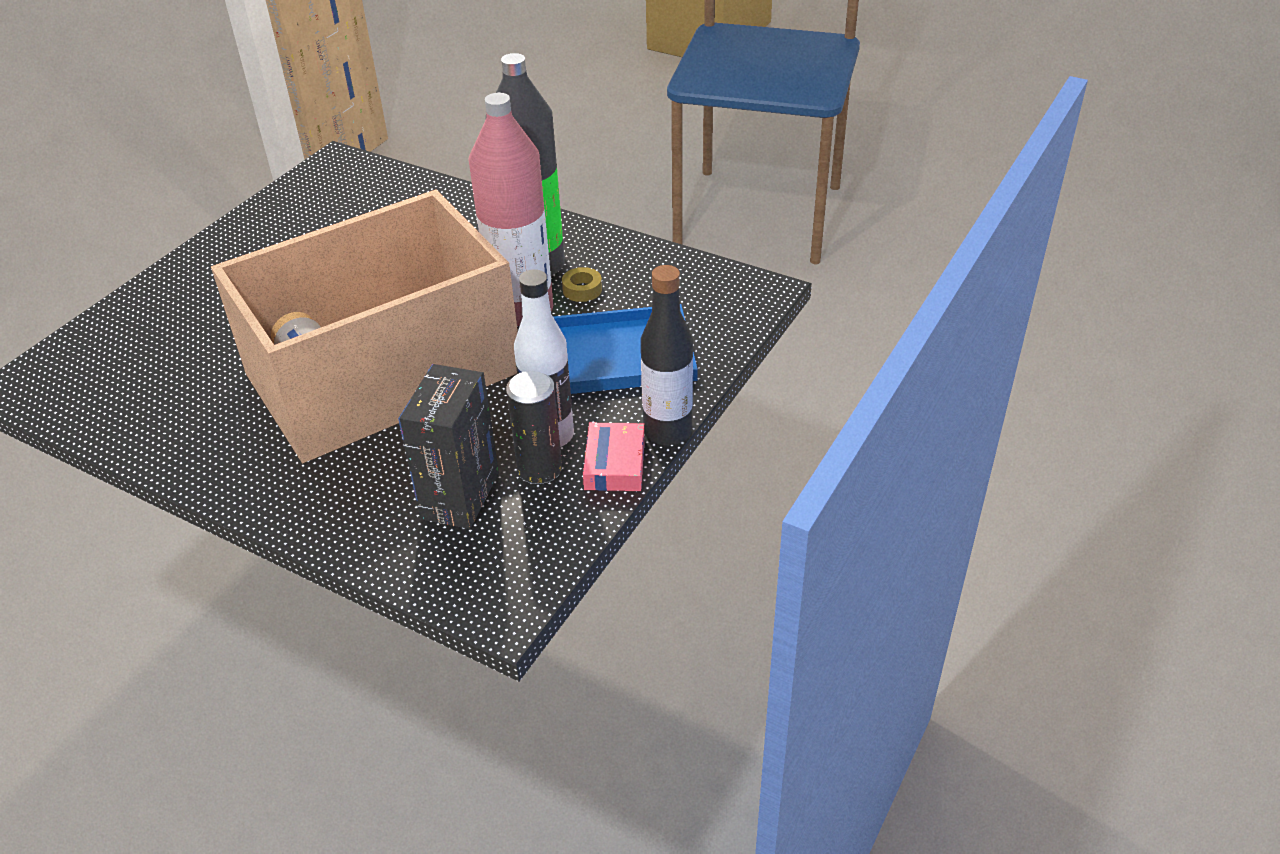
**Question:** Estimate how far point [29, 228] lies from the box seen at [614, 456] in the physical scene. (in meters) No need to be exact. Reply in plain English.
**Answer:** Just about 2.7m.

**Question:** Estimate how far the can seen at [534, 426] lies from point [519, 178] in the physical scene. (in meters) No need to be exact. Reply in plain English.
**Answer:** Just about 0.3m.

**Question:** Estimate how far the bottle seen at [666, 363] lies from point [1008, 266] in the physical scene. (in meters) No need to be exact. Reply in plain English.
**Answer:** Just about 0.4m.

**Question:** Estimate how far point [776, 10] lies from point [655, 384] in the physical scene. (in meters) No need to be exact. Reply in plain English.
**Answer:** Just about 3.4m.

**Question:** Estimate how far point [249, 346] lies from point [587, 605] in the physical scene. (in meters) No need to be exact. Reply in plain English.
**Answer:** Just about 1.1m.

